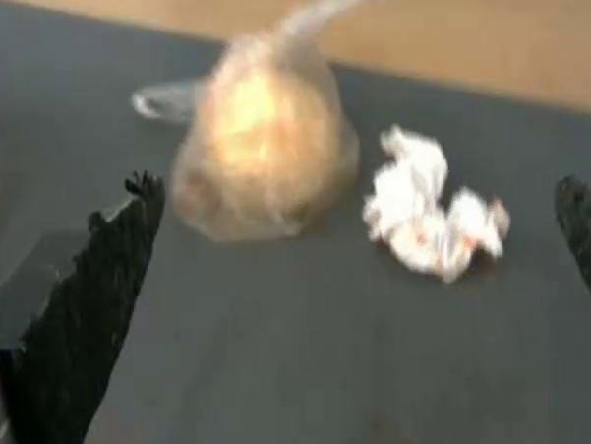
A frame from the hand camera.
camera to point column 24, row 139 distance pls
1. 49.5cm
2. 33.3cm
2

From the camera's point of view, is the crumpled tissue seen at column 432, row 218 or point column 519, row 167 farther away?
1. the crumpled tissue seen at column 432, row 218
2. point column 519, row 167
2

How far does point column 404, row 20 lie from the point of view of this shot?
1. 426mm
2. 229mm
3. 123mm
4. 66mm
1

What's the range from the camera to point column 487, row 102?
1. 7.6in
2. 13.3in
2

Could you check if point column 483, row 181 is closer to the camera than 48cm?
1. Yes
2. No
1

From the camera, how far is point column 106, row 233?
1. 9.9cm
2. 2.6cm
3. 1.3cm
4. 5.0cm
1

